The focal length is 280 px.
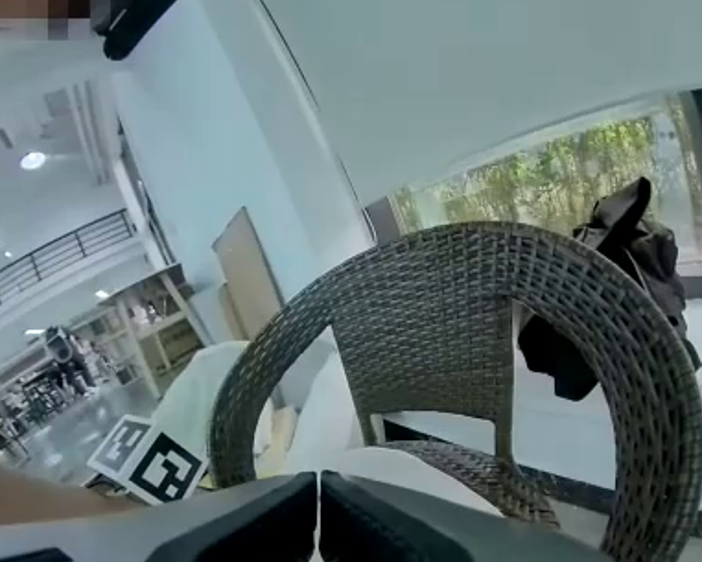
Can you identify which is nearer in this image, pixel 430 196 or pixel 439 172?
pixel 439 172

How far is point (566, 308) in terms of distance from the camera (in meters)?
0.225

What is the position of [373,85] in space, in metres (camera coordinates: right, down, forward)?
(0.067, -0.530, 0.706)

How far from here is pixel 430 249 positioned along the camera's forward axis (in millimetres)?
384

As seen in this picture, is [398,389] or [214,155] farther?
[214,155]

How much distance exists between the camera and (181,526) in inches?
1.84

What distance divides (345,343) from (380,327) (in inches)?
2.81

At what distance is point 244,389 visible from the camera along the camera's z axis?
41.8 cm

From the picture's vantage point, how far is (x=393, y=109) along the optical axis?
699 mm

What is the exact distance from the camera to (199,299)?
5.584ft

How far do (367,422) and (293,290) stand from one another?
66.2 cm

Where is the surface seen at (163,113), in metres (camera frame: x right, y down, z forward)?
(-1.052, -1.036, 1.350)

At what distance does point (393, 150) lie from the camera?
0.751 m

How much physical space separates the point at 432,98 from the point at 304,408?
0.902 metres

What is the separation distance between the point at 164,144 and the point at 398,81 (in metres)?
1.622

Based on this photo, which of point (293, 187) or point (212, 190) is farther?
point (212, 190)

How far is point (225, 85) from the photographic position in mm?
810
